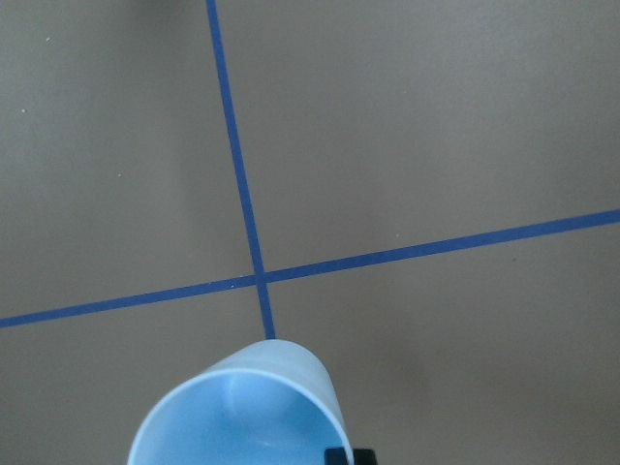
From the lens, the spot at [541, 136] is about 36.0 centimeters away.
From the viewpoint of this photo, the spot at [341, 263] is 39.6 centimeters away.
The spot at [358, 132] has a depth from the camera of 39.8 centimeters.
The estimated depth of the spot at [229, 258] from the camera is 42.3 centimeters.
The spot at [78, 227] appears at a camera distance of 46.9 centimeters.
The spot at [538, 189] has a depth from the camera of 35.8 centimeters.
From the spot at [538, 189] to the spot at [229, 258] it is 27.4 centimeters.
